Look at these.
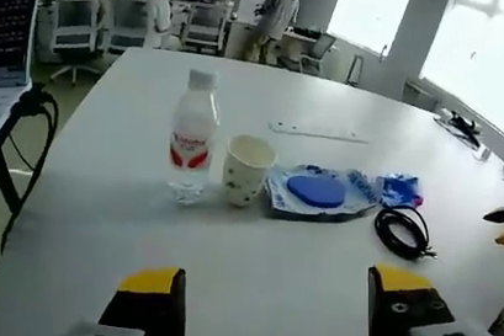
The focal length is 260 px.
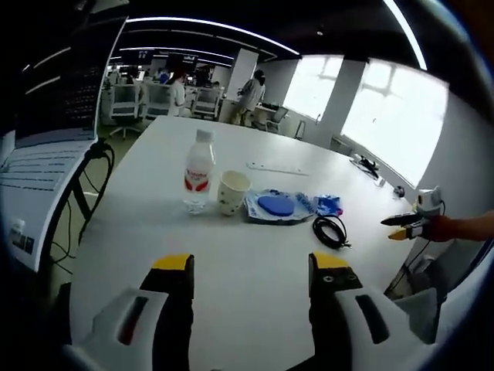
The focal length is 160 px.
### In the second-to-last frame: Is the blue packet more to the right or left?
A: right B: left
A: right

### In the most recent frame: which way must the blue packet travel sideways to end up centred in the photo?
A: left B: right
A: left

